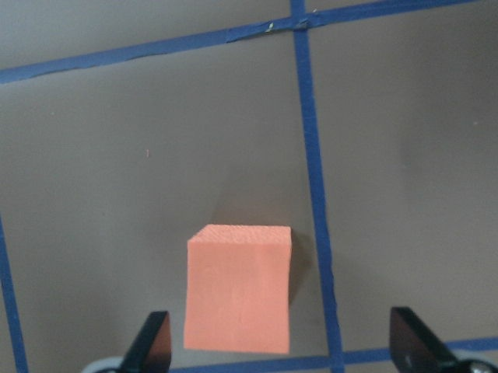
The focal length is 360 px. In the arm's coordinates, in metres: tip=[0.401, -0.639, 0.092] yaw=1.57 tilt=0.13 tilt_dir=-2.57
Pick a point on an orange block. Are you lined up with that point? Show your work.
Orange block: at (239, 263)
Spot straight below the gripper: (278, 294)
Gap right in the image: about -0.021 m
Gap up in the image: about 0.017 m
Image right, in the arm's axes = (cos(yaw), sin(yaw)) = (cos(1.57), sin(1.57)) = (0.001, 1.000)
Image up, in the arm's axes = (-sin(yaw), cos(yaw)) = (-1.000, 0.001)
Move = gap right * image right + gap up * image up = -0.021 * (0.001, 1.000) + 0.017 * (-1.000, 0.001) = (-0.017, -0.021) m
Goal = tip + move = (0.401, -0.639) + (-0.017, -0.021) = (0.384, -0.660) m
Length of the move = sqrt((-0.017)^2 + (-0.021)^2) = 0.027 m
Lined up (within 0.02 m)? 0.027 >= 0.02, so no
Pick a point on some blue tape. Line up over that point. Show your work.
Blue tape: at (5, 277)
Spot straight below the gripper: (278, 294)
Gap right in the image: about -0.207 m
Gap up in the image: about -0.004 m
Image right, in the arm's axes = (cos(yaw), sin(yaw)) = (cos(1.57), sin(1.57)) = (0.001, 1.000)
Image up, in the arm's axes = (-sin(yaw), cos(yaw)) = (-1.000, 0.001)
Move = gap right * image right + gap up * image up = -0.207 * (0.001, 1.000) + (-0.004) * (-1.000, 0.001) = (0.004, -0.207) m
Goal = tip + move = (0.401, -0.639) + (0.004, -0.207) = (0.405, -0.846) m
Length of the move = sqrt(0.004^2 + (-0.207)^2) = 0.207 m
Already lined up (within 0.02 m)? 0.207 >= 0.02, so no
